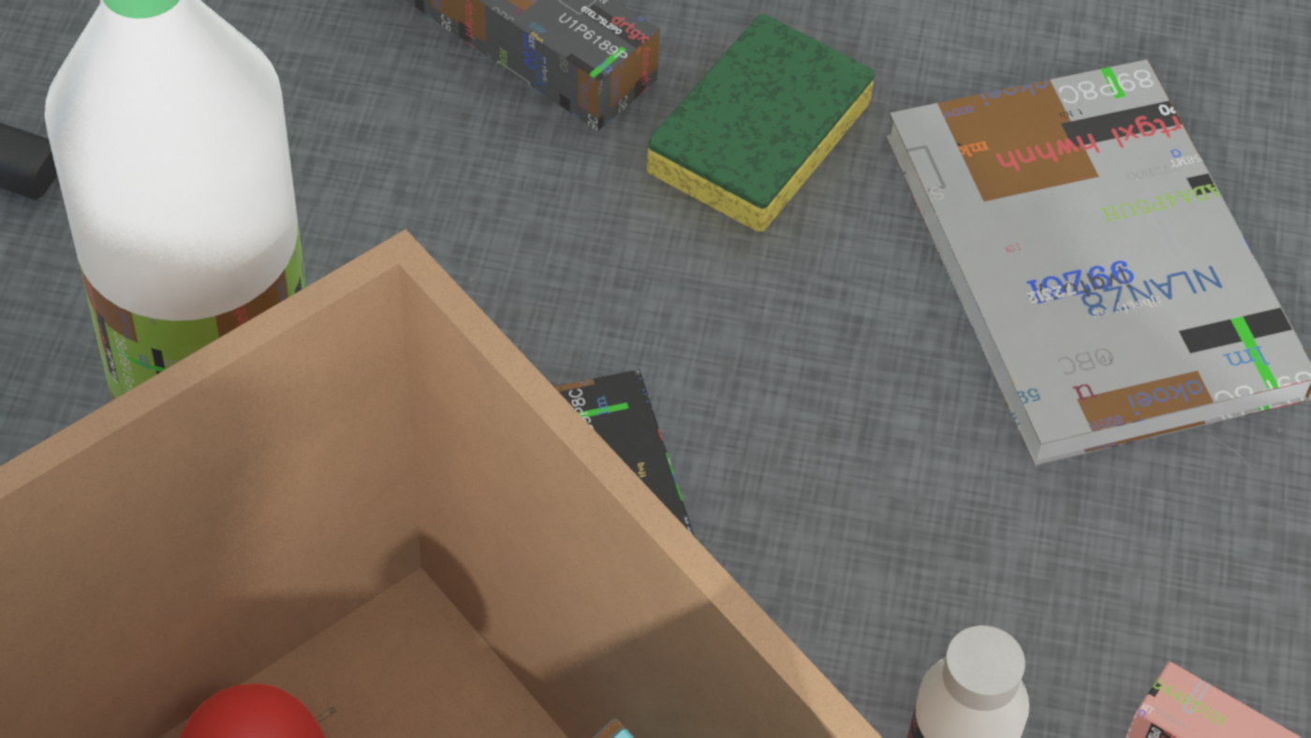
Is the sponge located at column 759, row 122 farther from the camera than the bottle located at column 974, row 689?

yep

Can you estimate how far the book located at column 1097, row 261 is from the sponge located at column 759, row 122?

approximately 17.5cm

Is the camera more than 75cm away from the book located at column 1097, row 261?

yep

